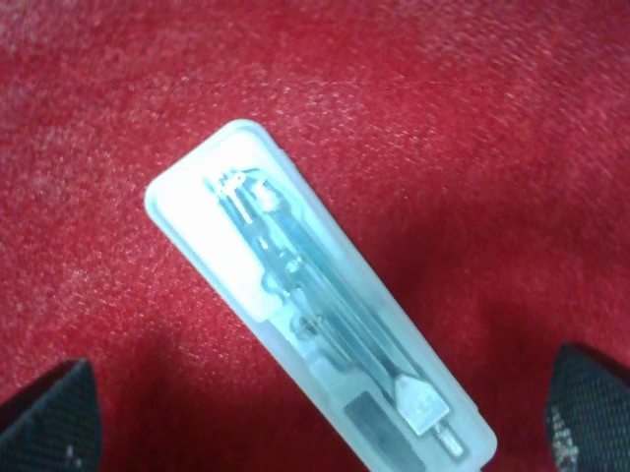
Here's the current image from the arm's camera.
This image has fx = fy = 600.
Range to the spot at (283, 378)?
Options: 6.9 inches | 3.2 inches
6.9 inches
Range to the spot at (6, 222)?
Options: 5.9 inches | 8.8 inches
5.9 inches
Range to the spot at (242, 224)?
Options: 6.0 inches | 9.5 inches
6.0 inches
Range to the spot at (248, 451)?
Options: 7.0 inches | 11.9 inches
7.0 inches
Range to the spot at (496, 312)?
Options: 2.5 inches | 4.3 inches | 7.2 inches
7.2 inches
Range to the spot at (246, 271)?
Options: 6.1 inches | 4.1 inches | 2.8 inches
6.1 inches
